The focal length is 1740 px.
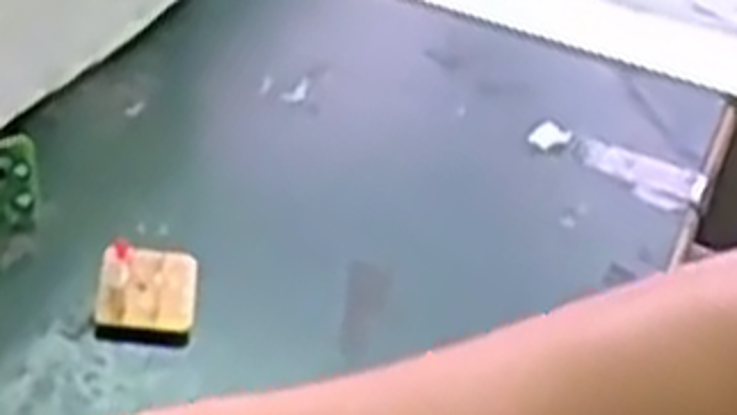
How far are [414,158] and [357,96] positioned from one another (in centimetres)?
3.2

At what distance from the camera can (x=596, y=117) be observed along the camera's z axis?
21.42 inches

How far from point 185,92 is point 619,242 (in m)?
0.137

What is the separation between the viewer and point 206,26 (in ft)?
1.827

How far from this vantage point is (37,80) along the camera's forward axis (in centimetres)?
48.8

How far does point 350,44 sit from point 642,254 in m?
0.123

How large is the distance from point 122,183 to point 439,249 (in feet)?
0.298

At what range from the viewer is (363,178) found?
499 millimetres

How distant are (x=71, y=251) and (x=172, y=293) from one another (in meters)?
0.038

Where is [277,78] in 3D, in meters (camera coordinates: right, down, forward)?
(-0.028, -0.040, 0.541)

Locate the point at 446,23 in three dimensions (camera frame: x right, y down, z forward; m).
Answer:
(0.026, -0.061, 0.581)

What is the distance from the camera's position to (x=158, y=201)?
1.594 ft

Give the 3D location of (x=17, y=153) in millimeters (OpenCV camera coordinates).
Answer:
(-92, -14, 455)

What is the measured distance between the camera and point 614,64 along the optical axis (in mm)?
580

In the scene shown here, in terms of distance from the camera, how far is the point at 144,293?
43.9 centimetres

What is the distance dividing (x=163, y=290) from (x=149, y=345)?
0.048ft

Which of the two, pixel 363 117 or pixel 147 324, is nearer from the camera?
pixel 147 324

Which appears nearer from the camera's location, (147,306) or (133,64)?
(147,306)

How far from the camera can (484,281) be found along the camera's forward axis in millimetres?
479

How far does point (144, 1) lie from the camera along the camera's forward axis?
527 mm

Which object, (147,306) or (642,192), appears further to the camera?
(642,192)
